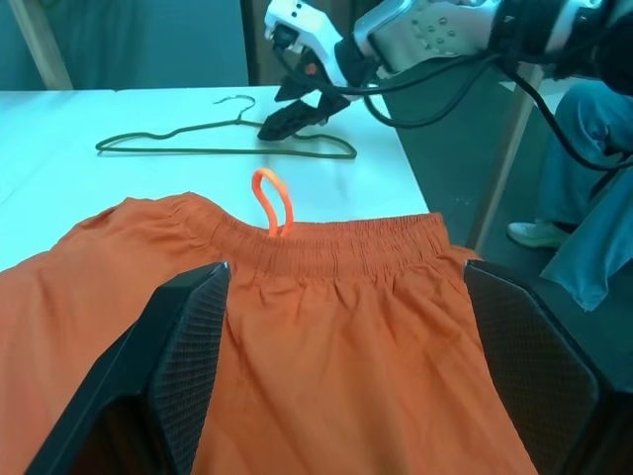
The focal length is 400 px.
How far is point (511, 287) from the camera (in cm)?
8.2
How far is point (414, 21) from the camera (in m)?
0.312
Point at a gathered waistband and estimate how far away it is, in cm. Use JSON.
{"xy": [388, 244], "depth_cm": 26.6}
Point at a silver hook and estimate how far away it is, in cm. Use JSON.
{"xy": [235, 96], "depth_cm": 58.7}
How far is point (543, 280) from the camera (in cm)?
8.0
